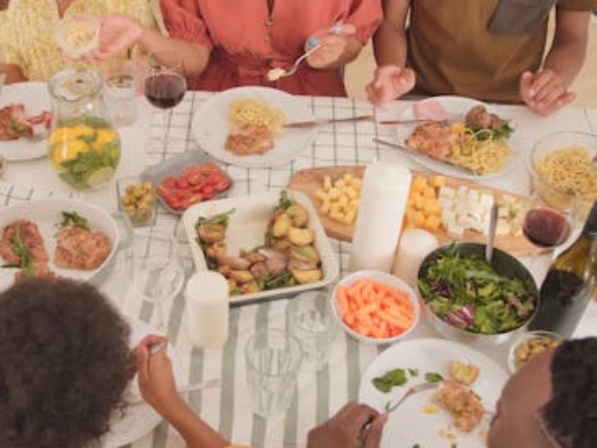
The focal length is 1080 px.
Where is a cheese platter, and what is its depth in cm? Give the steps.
Position in the image: (423, 205)
Endpoints: (289, 186), (522, 222)
Size in pixels = √((522 − 289)² + (222 − 186)²) = 236 px
Physical size ≈ 46.3 cm
Depth = focal length × physical size ÷ size in pixels = 1080 × 46.3 ÷ 236 = 211.9 cm
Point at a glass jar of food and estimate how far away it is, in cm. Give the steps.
Position in the image: (82, 130)
Endpoints: (72, 69), (91, 187)
Size in pixels = √((91 − 72)² + (187 − 69)²) = 120 px
Physical size ≈ 24.0 cm
Depth = focal length × physical size ÷ size in pixels = 1080 × 24.0 ÷ 120 = 216.0 cm
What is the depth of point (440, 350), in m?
1.89
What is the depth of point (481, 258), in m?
1.99
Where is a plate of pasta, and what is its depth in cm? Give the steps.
Position in the image: (460, 138)
Endpoints: (401, 117), (519, 156)
Size in pixels = √((519 − 401)² + (156 − 117)²) = 124 px
Physical size ≈ 26.3 cm
Depth = focal length × physical size ÷ size in pixels = 1080 × 26.3 ÷ 124 = 229.1 cm
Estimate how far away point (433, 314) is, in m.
1.92
